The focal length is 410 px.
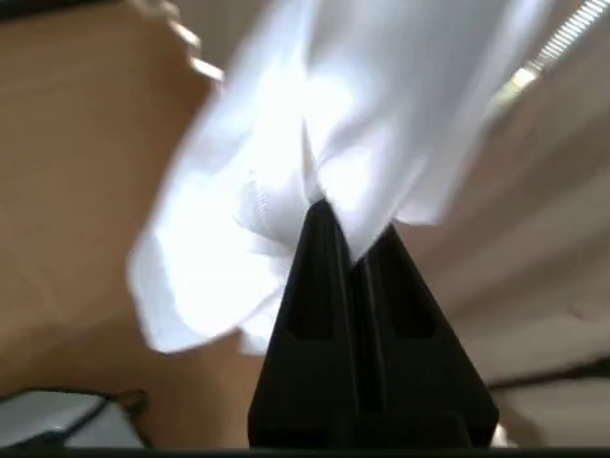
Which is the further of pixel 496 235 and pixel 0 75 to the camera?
pixel 0 75

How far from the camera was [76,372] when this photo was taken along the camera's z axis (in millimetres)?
1078

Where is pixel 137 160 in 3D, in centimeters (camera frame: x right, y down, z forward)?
(-54.4, -22.3, 137.8)

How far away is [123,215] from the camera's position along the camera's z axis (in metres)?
1.288

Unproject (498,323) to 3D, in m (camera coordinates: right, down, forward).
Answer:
(0.495, 0.241, 1.039)

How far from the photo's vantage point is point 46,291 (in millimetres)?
1139

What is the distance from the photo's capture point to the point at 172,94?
60.08 inches

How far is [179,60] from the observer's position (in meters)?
1.602

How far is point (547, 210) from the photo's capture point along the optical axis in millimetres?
777

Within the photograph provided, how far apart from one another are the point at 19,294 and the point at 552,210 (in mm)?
1286

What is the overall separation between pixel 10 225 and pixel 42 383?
44.9cm

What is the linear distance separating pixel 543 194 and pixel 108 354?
43.68 inches

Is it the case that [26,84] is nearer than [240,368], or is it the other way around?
[240,368]

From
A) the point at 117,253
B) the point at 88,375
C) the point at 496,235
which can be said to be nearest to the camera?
the point at 496,235

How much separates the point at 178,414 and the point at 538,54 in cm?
113.8

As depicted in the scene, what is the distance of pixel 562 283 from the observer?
2.828 ft

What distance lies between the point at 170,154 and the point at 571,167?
1158mm

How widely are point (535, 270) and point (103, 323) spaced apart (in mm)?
1105

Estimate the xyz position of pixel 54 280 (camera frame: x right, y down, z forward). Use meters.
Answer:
(-0.686, 0.141, 1.155)

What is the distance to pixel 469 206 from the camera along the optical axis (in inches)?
37.94

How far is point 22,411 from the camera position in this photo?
0.839 meters

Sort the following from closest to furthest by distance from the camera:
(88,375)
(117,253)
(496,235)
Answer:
(496,235)
(88,375)
(117,253)
